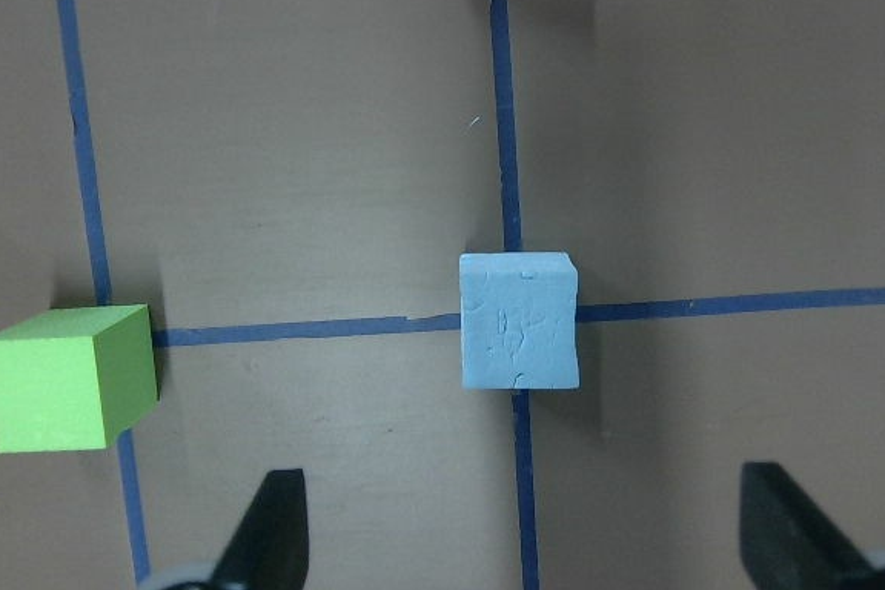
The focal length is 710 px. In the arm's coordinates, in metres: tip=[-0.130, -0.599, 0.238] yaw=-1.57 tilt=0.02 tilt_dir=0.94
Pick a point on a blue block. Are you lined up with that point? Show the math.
Blue block: pixel (518, 295)
Spot straight below the gripper: (498, 302)
Offset right in the picture ≈ 0.010 m
Offset up in the picture ≈ 0.003 m
Picture right, in the arm's axes = (cos(yaw), sin(yaw)) = (cos(-1.57), sin(-1.57)) = (0.001, -1.000)
Picture up, in the arm's axes = (-sin(yaw), cos(yaw)) = (1.000, 0.001)
Move = offset right · picture right + offset up · picture up = 0.010 · (0.001, -1.000) + 0.003 · (1.000, 0.001) = (0.003, -0.010) m
Goal = tip + move = (-0.130, -0.599) + (0.003, -0.010) = (-0.127, -0.609) m
Length of the move = √(0.003² + (-0.010)²) = 0.010 m
Lined up (within 0.02 m)? 0.010 < 0.02, so yes
